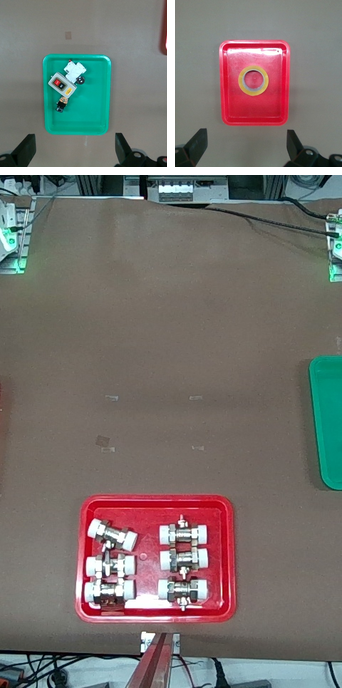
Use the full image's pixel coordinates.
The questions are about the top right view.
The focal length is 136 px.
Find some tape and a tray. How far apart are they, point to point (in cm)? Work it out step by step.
Tape: pixel (253, 80), depth ≈ 54.8 cm
Tray: pixel (254, 43), depth ≈ 50.3 cm
Gap across the image ≈ 13.6 cm
Depth gap = 54.8 - 50.3 = 4.5 cm
Distance = √(gap across the image² + depth gap²) = √(13.6² + 4.5²) = 14.3 cm
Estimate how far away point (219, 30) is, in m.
0.522
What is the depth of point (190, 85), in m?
0.553
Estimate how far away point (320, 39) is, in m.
0.525
